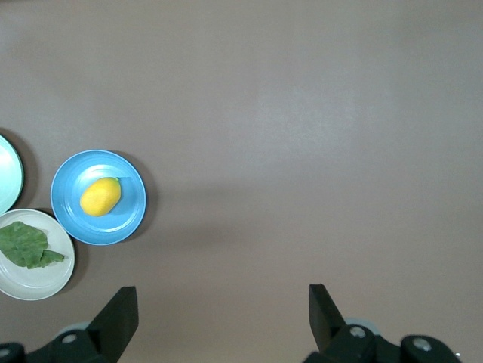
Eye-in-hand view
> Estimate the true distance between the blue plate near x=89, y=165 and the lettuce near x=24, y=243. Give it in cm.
22.0
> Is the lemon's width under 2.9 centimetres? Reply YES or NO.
NO.
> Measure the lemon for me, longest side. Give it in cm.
8.6
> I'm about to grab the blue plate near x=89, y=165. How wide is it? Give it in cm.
19.6
